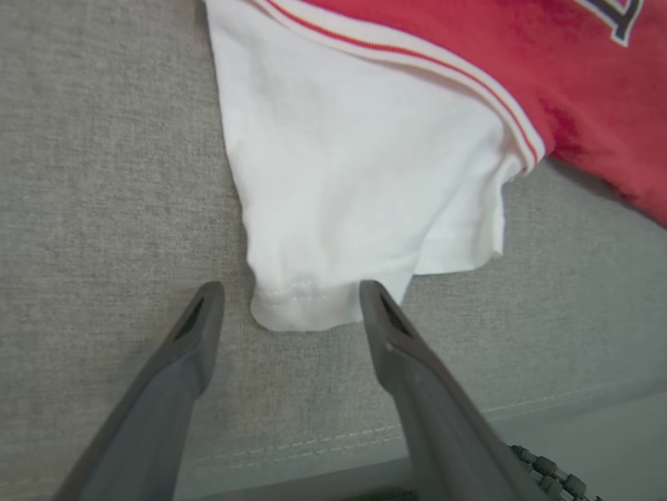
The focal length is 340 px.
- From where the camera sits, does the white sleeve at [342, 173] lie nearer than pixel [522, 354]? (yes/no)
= yes
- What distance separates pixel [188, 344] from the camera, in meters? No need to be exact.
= 0.08
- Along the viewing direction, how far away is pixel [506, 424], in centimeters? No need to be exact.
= 17
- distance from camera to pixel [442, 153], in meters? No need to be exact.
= 0.13
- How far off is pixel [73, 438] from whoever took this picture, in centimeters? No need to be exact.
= 9
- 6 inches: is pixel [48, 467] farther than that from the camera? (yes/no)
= no
